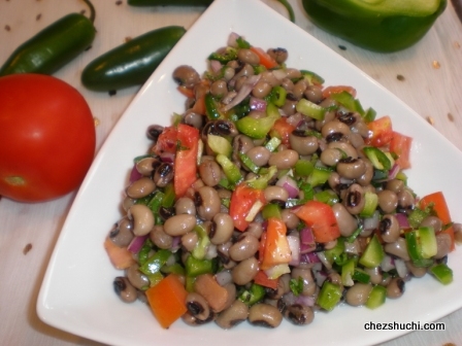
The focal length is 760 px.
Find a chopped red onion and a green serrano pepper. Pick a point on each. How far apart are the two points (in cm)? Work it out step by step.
Chopped red onion: pixel (243, 92), depth ≈ 32.7 cm
Green serrano pepper: pixel (131, 61), depth ≈ 38.4 cm
Difference across the image ≈ 6.0 cm
Depth difference = 38.4 - 32.7 = 5.7 cm
Total distance = √(difference across the image² + depth difference²) = √(6.0² + 5.7²) = 8.3 cm
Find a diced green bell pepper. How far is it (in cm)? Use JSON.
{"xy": [422, 246], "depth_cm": 30.4}
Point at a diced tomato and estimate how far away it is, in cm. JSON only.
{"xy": [186, 159], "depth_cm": 31.4}
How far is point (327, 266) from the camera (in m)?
0.31
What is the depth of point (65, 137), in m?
0.34
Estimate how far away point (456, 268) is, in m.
0.32
